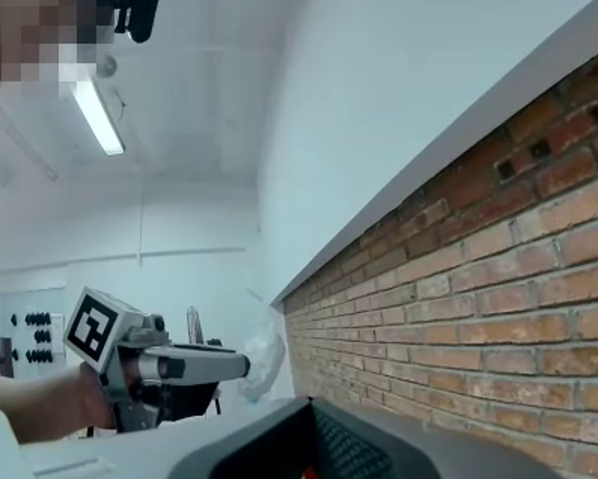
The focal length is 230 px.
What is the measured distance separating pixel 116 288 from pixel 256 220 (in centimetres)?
187.8

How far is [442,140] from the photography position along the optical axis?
35.7 centimetres

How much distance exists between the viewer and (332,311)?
1135 millimetres

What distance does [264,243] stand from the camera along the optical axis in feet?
8.212

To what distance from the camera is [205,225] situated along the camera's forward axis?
9.001ft

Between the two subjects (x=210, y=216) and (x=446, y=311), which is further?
(x=210, y=216)

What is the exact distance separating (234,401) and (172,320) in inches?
44.98

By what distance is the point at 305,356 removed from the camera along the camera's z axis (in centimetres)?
163.7

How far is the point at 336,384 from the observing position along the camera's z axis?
3.419 feet

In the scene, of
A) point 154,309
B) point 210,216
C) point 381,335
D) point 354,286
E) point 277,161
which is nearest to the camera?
point 381,335

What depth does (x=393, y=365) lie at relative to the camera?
2.042 ft

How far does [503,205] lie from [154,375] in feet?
1.933

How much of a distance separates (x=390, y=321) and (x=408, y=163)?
486 millimetres

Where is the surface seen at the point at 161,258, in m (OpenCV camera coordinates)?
(-1.604, 0.169, 2.468)

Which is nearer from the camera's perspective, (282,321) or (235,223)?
(282,321)

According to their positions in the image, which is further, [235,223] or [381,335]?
[235,223]

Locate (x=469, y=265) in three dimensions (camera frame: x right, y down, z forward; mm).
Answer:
(364, 42, 414)

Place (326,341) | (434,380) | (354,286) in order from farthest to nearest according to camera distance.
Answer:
(326,341) > (354,286) > (434,380)

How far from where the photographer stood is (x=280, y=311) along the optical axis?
8.202 feet

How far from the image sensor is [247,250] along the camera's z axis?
9.050 ft

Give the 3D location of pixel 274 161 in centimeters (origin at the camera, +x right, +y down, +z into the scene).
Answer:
(-19.1, -61.6, 181.5)

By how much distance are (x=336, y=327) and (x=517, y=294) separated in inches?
34.48

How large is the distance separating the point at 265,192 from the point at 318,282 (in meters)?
1.311
